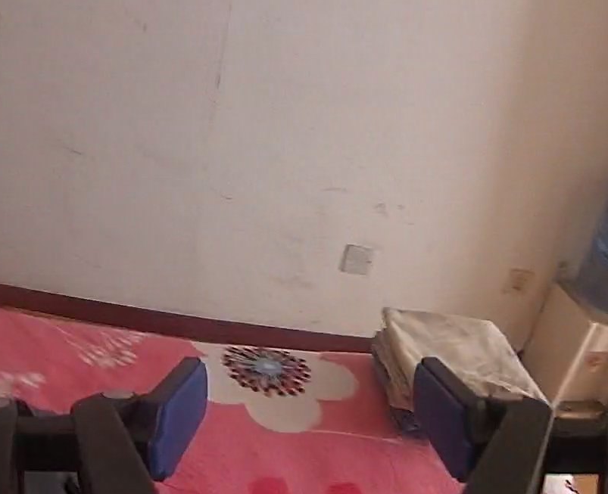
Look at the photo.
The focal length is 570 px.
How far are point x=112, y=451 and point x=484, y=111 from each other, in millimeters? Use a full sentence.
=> Between point x=112, y=451 and point x=484, y=111, the distance is 1482 millimeters.
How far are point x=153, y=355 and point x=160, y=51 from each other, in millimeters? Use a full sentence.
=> Between point x=153, y=355 and point x=160, y=51, the distance is 853 millimeters.
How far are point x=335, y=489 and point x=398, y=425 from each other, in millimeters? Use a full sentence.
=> Between point x=335, y=489 and point x=398, y=425, the distance is 143 millimeters.
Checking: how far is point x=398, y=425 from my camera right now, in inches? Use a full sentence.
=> Measured from the camera, point x=398, y=425 is 28.0 inches away.
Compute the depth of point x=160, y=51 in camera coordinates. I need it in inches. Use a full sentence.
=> The distance from the camera to point x=160, y=51 is 51.7 inches.
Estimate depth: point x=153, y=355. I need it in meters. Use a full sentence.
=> Along the camera's viewing axis, point x=153, y=355 is 0.759 meters out.
